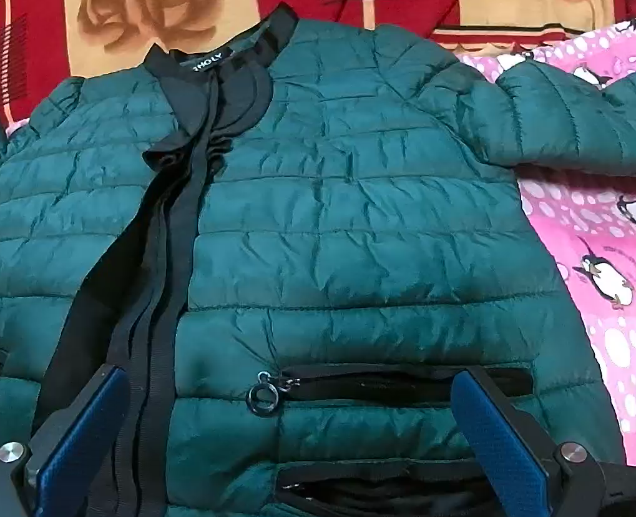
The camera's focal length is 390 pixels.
Prompt: What's the range from the camera to point [213, 94]?
Response: ~11.7 inches.

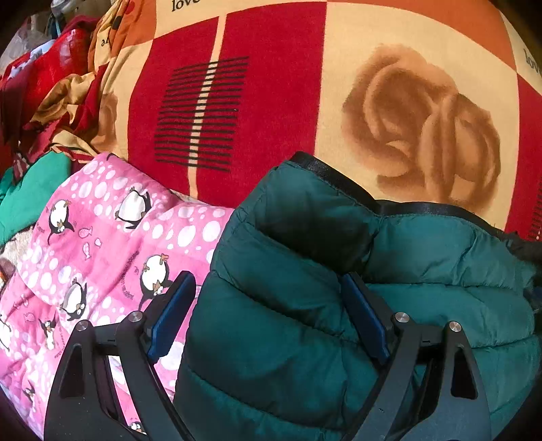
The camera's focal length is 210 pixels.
Prompt: What's the range from the camera to point [207, 140]?
Response: ~8.4 inches.

